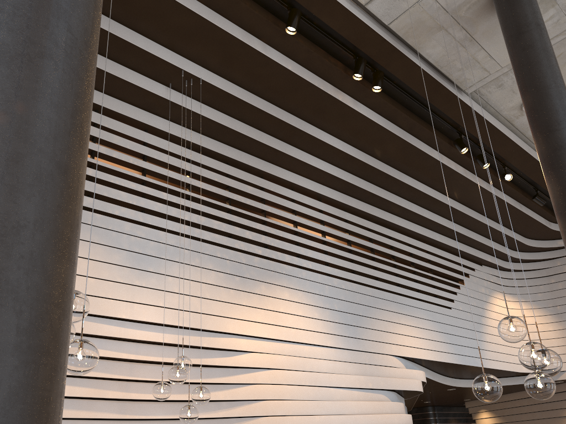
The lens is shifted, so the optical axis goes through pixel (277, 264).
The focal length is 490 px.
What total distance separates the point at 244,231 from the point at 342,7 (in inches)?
108

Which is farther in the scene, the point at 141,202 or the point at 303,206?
the point at 303,206

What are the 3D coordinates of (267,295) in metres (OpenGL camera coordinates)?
(-0.13, -0.39, -6.11)

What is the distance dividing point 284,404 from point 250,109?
3.63 m

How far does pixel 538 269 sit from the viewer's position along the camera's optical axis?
1142cm

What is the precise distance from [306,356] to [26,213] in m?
5.66

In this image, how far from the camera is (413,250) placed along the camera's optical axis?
29.6ft

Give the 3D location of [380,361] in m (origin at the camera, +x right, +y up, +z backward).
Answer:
(1.53, -1.45, -7.26)

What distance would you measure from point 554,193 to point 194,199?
12.5ft

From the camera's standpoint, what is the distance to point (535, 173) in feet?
28.4

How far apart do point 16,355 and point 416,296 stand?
27.2 ft

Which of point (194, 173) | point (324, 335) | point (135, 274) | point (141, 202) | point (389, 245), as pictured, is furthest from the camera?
point (389, 245)

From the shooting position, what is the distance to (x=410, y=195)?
842 centimetres

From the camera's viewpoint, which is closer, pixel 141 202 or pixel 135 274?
pixel 135 274

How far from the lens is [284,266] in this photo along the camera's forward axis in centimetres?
648

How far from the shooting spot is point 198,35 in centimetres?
518

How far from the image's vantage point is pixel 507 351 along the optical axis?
33.9 feet

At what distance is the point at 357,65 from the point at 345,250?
114 inches

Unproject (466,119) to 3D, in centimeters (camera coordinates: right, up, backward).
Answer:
(276, 211, -709)

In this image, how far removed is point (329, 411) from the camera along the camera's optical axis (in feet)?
20.0

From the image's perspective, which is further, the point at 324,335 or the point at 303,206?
the point at 303,206

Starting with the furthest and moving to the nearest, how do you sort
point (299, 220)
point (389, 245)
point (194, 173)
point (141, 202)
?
point (389, 245) → point (299, 220) → point (194, 173) → point (141, 202)

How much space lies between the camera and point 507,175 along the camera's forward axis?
8415 mm
